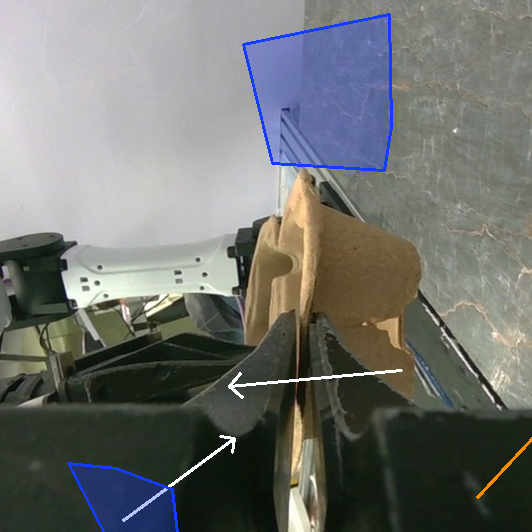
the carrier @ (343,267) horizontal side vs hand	right
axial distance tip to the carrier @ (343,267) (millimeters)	20
